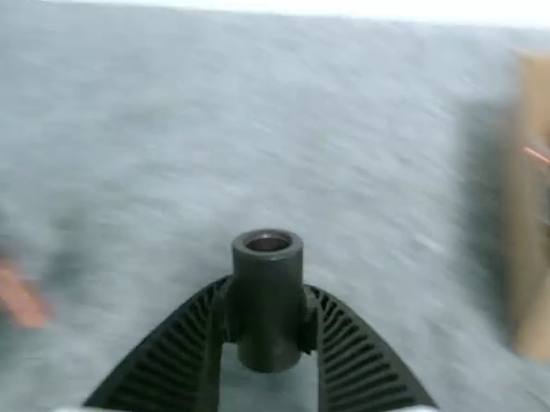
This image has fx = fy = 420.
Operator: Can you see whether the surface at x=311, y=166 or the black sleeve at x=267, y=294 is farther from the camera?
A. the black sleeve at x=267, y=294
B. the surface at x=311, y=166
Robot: B. the surface at x=311, y=166
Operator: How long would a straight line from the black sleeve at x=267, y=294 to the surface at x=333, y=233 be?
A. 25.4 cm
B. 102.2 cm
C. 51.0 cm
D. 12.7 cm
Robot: D. 12.7 cm
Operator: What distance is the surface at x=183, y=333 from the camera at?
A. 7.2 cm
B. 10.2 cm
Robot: B. 10.2 cm
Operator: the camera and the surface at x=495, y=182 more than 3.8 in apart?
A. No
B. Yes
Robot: B. Yes
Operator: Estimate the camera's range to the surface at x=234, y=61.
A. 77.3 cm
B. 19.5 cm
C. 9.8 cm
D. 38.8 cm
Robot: D. 38.8 cm
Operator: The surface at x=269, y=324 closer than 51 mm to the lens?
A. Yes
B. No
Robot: B. No
